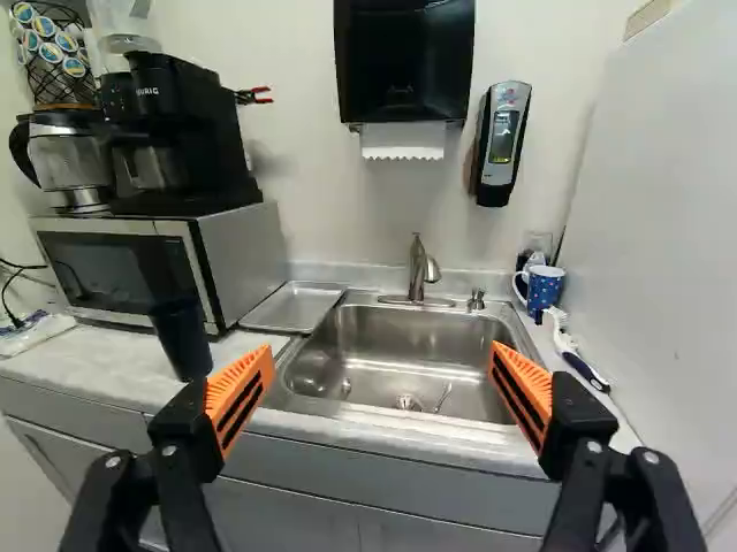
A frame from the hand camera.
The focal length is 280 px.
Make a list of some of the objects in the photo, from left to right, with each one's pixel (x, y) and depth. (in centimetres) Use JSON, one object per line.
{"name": "silver microwave", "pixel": [112, 269], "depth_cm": 68.2}
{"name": "black coffee maker", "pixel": [171, 136], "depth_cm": 66.5}
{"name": "black cup", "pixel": [177, 324], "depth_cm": 53.4}
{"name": "metal tray", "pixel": [298, 307], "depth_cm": 90.6}
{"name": "stainless steel sink", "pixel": [369, 352], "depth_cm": 95.1}
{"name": "black paper towel dispenser", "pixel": [397, 60], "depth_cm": 57.6}
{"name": "metal faucet", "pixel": [423, 268], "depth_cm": 85.5}
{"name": "blue mug", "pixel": [545, 282], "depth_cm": 75.6}
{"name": "dish brush", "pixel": [565, 344], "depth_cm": 67.1}

